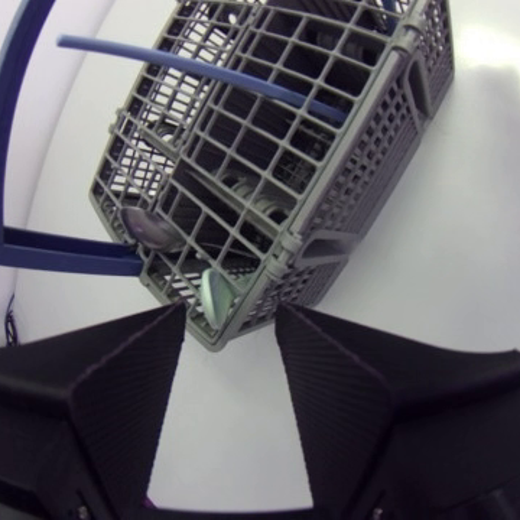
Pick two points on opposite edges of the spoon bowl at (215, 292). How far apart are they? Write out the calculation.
Real span ≈ 2.6 cm
Edge pixels: (217, 272), (217, 330)
Span in the image = 330 - 272 = 58 px
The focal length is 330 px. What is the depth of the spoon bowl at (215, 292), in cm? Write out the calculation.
Depth = focal length × real span / span in the image = 330 × 2.6 / 58 = 14.8 cm
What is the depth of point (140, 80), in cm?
18.9
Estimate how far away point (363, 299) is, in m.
0.215
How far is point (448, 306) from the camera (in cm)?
17.8
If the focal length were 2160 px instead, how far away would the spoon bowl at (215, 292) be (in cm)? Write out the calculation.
Depth = focal length × real span / span in the image = 2160 × 2.6 / 58 = 96.8 cm
